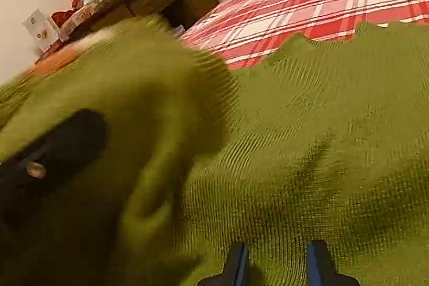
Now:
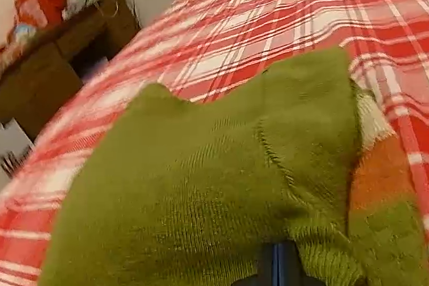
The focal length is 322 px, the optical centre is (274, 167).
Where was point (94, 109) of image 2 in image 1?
[229, 41]
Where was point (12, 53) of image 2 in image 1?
[82, 15]
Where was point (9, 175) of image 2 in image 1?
hidden
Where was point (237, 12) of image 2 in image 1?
out of view
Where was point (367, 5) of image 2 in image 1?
out of view
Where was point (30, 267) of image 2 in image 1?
hidden
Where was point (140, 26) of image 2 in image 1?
out of view
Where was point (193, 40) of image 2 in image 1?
out of view
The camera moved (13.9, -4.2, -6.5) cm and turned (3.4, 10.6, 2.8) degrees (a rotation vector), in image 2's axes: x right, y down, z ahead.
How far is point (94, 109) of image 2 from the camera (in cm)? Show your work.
Match in image 1: (229, 41)
Lens distortion: too large to triangulate
Depth: about 43.8 cm
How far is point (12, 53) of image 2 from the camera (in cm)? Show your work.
Match in image 1: (82, 15)
Lens distortion: too large to triangulate
Depth: about 112.3 cm
